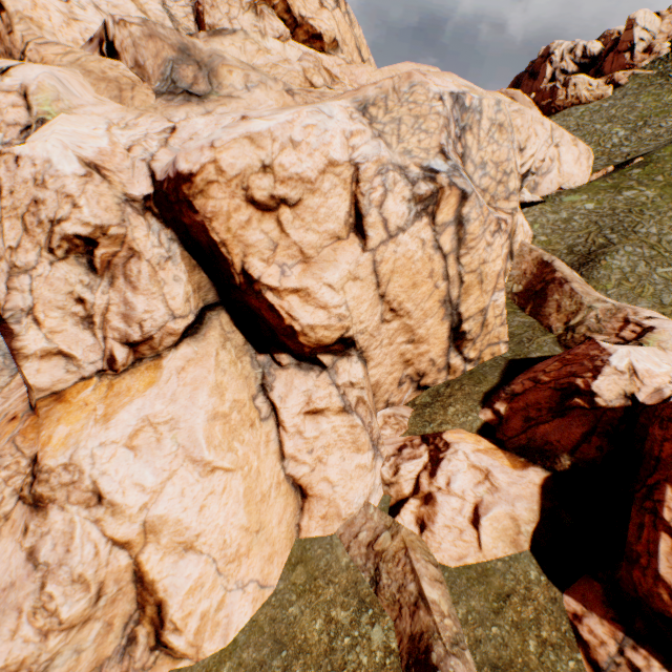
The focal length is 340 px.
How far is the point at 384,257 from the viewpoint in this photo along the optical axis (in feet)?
45.7

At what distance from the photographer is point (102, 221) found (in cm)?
1232

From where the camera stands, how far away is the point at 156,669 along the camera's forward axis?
10.7 meters

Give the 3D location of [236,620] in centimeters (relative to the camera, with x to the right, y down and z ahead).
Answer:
(-345, 989, 1170)

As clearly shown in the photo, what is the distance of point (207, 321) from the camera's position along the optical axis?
14.5m

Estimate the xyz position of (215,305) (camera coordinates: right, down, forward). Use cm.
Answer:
(-527, -136, 1473)

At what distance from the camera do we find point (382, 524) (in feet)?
44.9

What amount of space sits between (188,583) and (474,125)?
882 inches

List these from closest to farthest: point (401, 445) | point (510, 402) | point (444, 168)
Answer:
point (444, 168)
point (401, 445)
point (510, 402)

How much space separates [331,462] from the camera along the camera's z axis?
47.9 feet

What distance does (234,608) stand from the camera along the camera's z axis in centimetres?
1176

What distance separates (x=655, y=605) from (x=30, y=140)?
90.2 ft

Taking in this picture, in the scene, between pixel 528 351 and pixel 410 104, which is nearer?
pixel 410 104

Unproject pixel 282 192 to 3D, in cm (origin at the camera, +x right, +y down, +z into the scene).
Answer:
(-194, -525, 1230)

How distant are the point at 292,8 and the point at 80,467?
1500 inches

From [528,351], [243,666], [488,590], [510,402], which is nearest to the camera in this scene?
[243,666]

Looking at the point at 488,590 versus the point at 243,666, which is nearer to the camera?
the point at 243,666

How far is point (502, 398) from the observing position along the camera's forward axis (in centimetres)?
1802

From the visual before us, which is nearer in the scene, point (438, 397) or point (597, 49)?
point (438, 397)

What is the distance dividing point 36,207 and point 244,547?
14568 millimetres

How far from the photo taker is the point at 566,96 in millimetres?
57188

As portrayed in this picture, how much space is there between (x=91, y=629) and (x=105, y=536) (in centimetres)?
281

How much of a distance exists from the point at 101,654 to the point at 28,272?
43.4 feet
